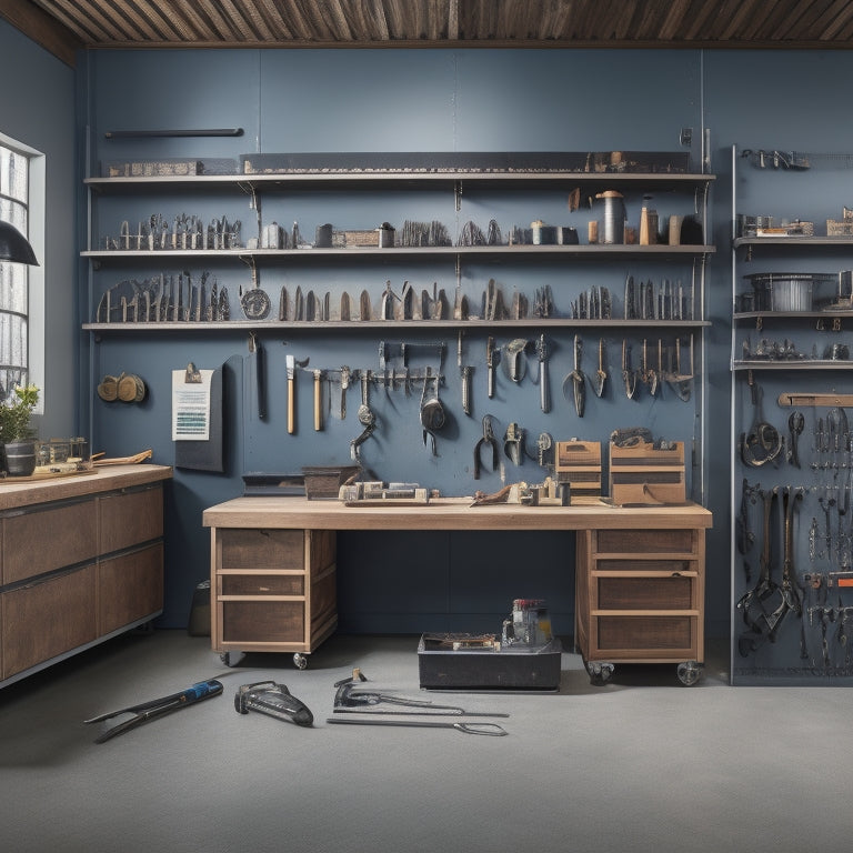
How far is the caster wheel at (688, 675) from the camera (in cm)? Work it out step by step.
Endpoints: (675, 671), (703, 671)
Physical span ≈ 13.8 cm
Span in the image = 703 - 675 = 28 px
Focal length ≈ 880 px
Depth = focal length * physical span / span in the image = 880 * 13.8 / 28 = 433.7 cm
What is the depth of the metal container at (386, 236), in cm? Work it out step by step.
Endpoints: (386, 222), (386, 248)
Physical span ≈ 15.3 cm
Span in the image = 248 - 222 = 26 px
Depth = focal length * physical span / span in the image = 880 * 15.3 / 26 = 517.8 cm
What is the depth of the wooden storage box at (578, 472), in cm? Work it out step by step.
Endpoints: (578, 440), (578, 497)
Physical span ≈ 32.8 cm
Span in the image = 497 - 440 = 57 px
Depth = focal length * physical span / span in the image = 880 * 32.8 / 57 = 506.4 cm
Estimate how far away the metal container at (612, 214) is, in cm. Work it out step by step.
Endpoints: (609, 190), (614, 245)
Physical span ≈ 31.7 cm
Span in the image = sqrt((614 - 609)^2 + (245 - 190)^2) = 55 px
Depth = focal length * physical span / span in the image = 880 * 31.7 / 55 = 507.2 cm
